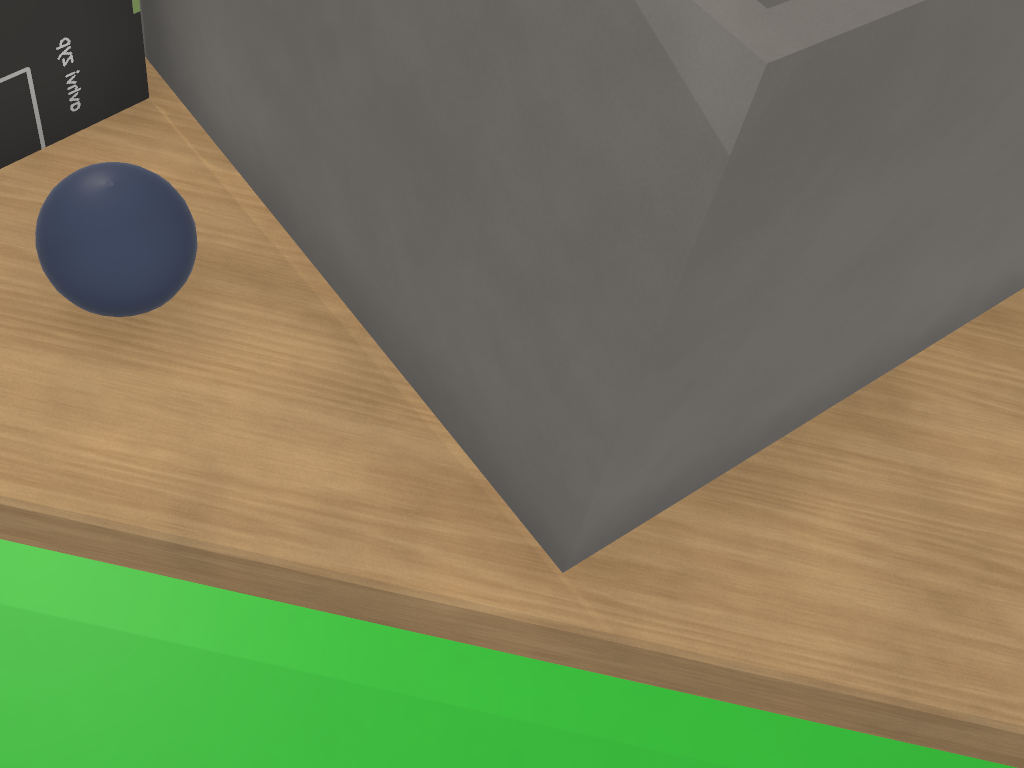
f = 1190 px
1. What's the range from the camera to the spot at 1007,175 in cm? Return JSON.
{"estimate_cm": 40.4}
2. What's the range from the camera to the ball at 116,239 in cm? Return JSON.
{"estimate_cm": 41.2}
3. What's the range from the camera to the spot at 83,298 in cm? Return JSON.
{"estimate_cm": 42.4}
